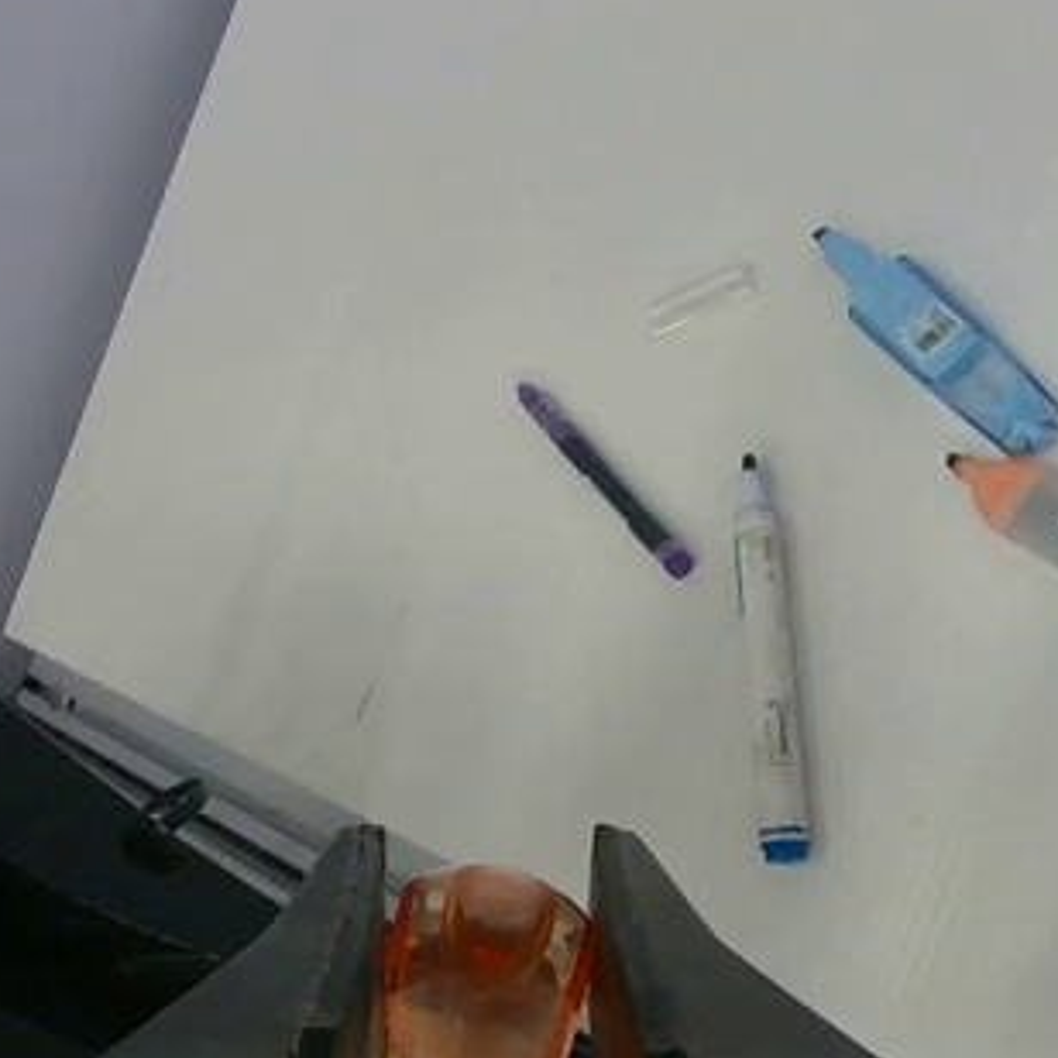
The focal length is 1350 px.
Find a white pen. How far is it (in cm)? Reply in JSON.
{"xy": [757, 537], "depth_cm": 44.0}
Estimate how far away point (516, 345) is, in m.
0.54
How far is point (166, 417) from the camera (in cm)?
67.3
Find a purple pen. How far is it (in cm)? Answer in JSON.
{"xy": [544, 410], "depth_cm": 51.4}
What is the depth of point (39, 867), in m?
0.18
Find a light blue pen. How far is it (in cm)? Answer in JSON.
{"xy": [901, 307], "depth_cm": 42.4}
